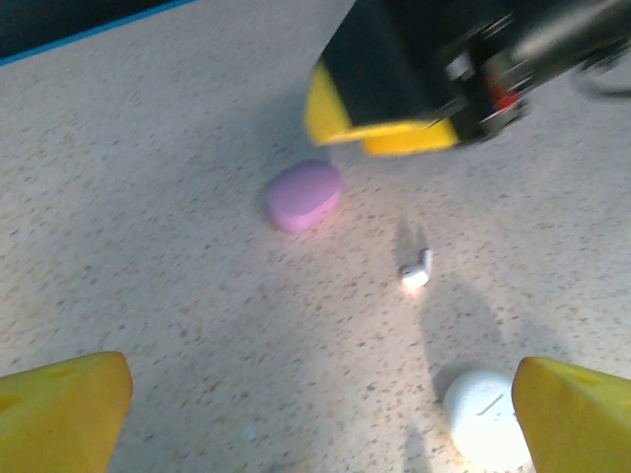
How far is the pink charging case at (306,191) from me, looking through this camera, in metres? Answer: Close to 0.270 m.
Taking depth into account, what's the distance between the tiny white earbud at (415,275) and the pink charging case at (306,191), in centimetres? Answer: Straight line: 9.4 cm.
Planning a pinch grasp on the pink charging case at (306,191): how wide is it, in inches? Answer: 2.3 in, roughly.
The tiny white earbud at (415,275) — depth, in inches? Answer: Its depth is about 10.0 in.
